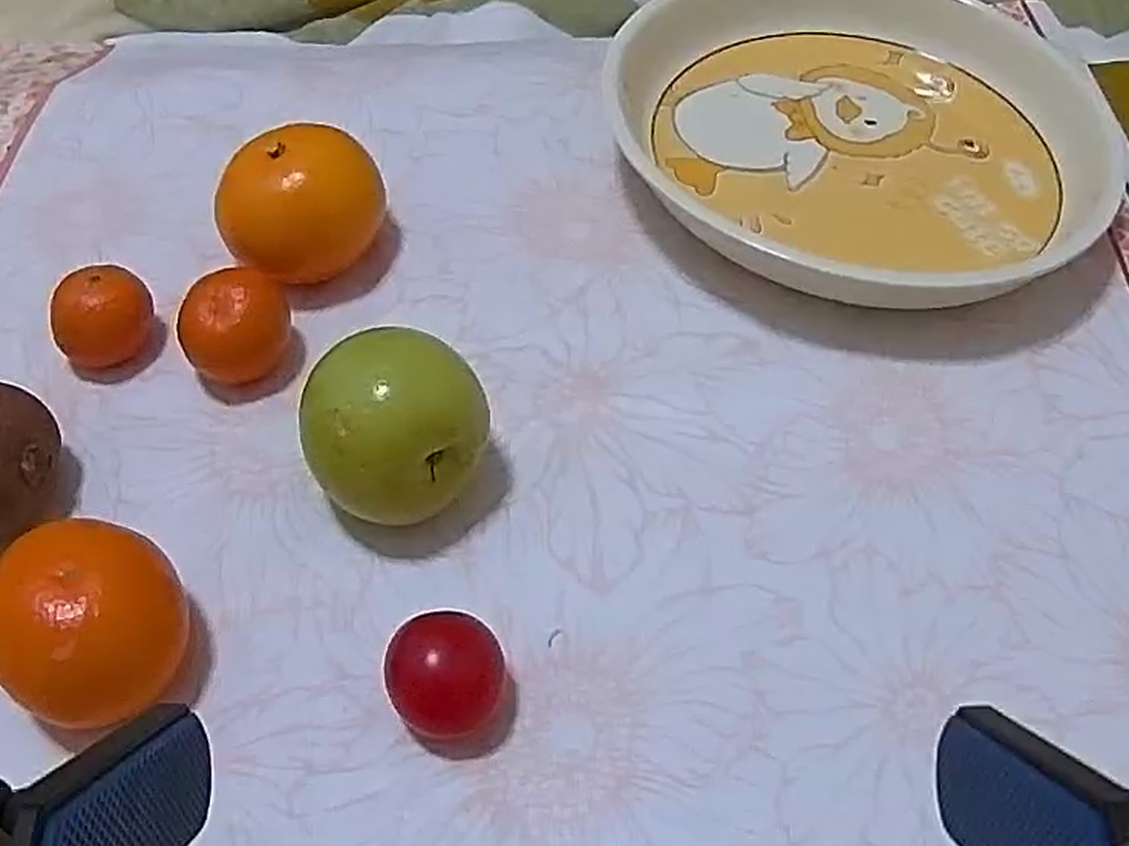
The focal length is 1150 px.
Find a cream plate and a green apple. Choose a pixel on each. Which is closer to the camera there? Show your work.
Cream plate: pixel (858, 135), depth ~ 43.4 cm
Green apple: pixel (391, 405), depth ~ 30.3 cm
Comparison: 30.3 < 43.4
Closer: green apple
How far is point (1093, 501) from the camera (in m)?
0.336
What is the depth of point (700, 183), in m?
0.414
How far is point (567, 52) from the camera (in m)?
0.481
